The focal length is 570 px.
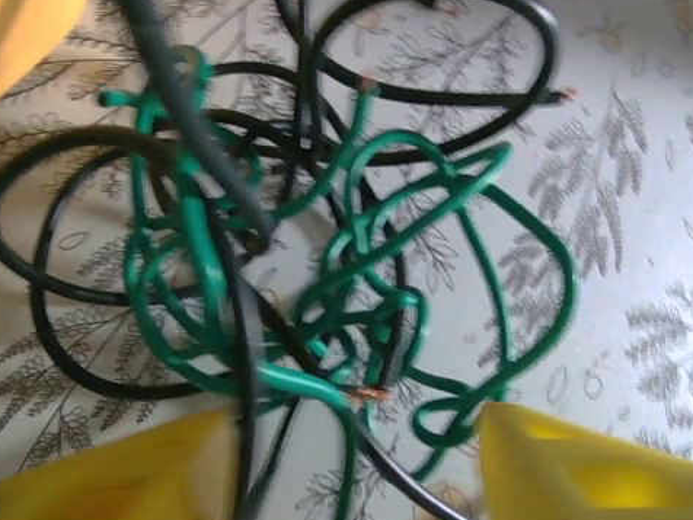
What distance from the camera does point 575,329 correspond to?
0.539 feet

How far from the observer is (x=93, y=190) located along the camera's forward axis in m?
0.14

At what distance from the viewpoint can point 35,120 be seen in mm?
142

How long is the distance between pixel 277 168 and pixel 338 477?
8.1 cm

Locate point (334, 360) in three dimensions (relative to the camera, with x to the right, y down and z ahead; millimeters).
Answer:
(-3, 25, 145)

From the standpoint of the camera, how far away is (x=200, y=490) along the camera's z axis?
2.73 inches

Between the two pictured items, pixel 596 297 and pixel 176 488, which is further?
pixel 596 297

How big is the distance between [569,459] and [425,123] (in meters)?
0.12

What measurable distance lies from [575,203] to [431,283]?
5.6cm

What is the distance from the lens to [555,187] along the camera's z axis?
174mm

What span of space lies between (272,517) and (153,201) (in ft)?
0.27

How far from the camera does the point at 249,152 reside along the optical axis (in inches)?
5.84

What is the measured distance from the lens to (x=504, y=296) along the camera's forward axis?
0.16m

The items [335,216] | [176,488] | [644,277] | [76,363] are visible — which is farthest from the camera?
[644,277]

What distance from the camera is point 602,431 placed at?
159mm

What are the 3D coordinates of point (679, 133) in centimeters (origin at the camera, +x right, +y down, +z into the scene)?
(11.4, -4.3, 19.1)

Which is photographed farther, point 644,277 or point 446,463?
point 644,277

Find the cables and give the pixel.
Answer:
[310, 242]
